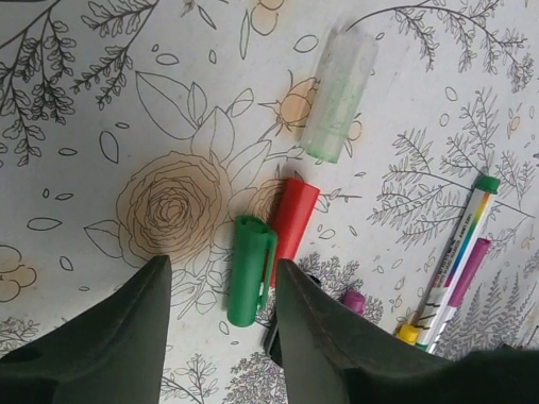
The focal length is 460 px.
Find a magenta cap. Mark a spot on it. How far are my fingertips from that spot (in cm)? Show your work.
Where the fingertips would meet: at (225, 267), depth ≈ 14.9 cm
Magenta cap: at (482, 247), depth ≈ 24.9 cm
Forward = object depth - fingertip depth = 24.9 - 14.9 = 10.0 cm
Right of the fingertips ≈ 13.9 cm
Down from the fingertips ≈ 0.2 cm
Straight-line distance = √(forward² + right² + down²) = √(10.0² + 13.9² + 0.2²) = 17.1 cm
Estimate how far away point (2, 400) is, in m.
0.045
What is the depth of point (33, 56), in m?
0.107
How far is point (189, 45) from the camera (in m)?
0.126
